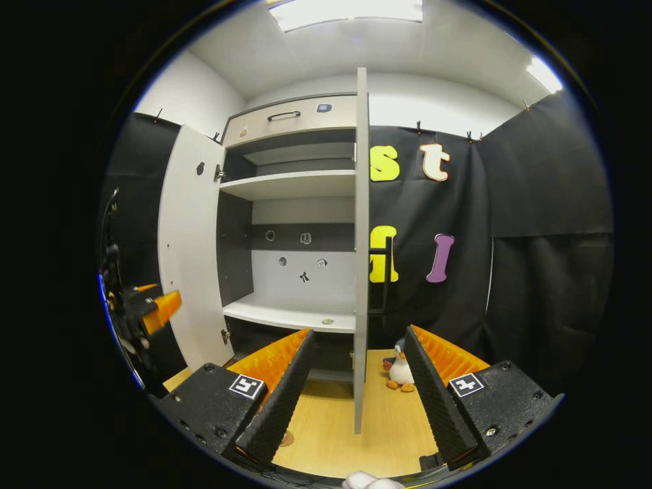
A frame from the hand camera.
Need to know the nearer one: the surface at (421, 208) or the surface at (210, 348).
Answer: The surface at (210, 348)
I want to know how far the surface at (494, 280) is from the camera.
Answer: 859 mm
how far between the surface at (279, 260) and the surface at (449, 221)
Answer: 880 mm
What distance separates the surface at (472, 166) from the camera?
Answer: 907 mm
